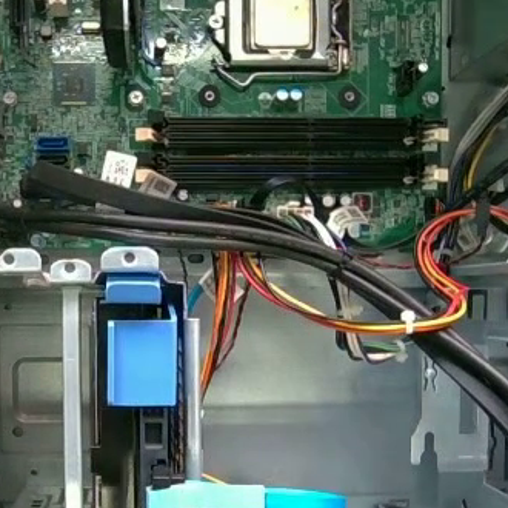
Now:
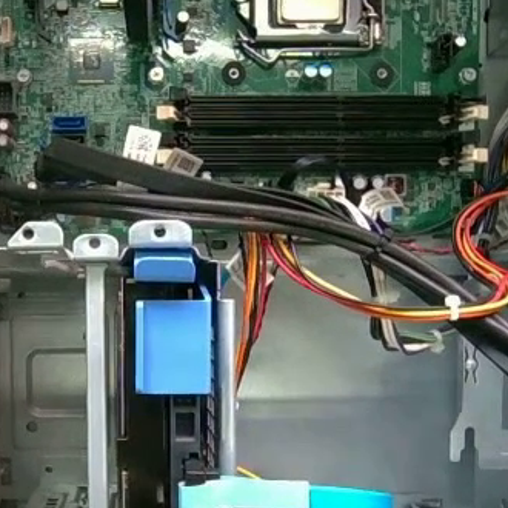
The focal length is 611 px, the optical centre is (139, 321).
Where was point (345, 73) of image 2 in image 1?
[315, 96]
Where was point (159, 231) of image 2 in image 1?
[129, 257]
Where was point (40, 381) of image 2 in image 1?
[26, 388]
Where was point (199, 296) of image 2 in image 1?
[166, 315]
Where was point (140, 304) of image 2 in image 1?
[111, 323]
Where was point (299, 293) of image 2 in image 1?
[269, 305]
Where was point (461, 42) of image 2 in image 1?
[423, 68]
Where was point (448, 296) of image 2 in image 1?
[404, 311]
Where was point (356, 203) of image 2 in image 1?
[324, 221]
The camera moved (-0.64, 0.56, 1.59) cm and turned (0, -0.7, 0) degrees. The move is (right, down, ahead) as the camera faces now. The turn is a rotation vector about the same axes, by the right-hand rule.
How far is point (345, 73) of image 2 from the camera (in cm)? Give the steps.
Match in image 1: (315, 96)
Lens distortion: small
Without the rotation = (315, 96) rotated by (0, 0.7, 0) degrees = (323, 95)
Shift in x = 323 - 345 = -22 px
Pixels from centre = 323 - 139 = 184 px
Depth = (focal length * move right - pixels from centre * move ahead) / shift = (611 * (-0.64) - 184 * 1.59) / (-22) = (-391.04 - 292.56) / (-22) = -683.6 / (-22) = 31.1 cm
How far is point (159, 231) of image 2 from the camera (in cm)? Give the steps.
Match in image 1: (129, 257)
Lens distortion: small
Without the rotation = (129, 257) rotated by (0, 0.7, 0) degrees = (136, 257)
Shift in y = 257 - 231 = 26 px
Pixels from centre = 257 - 321 = -64 px
Depth = (focal length * move down - pixels from centre * move ahead) / shift = (611 * 0.56 - (-64) * 1.59) / 26 = (342.16 - (-101.76)) / 26 = 443.92 / 26 = 17.1 cm
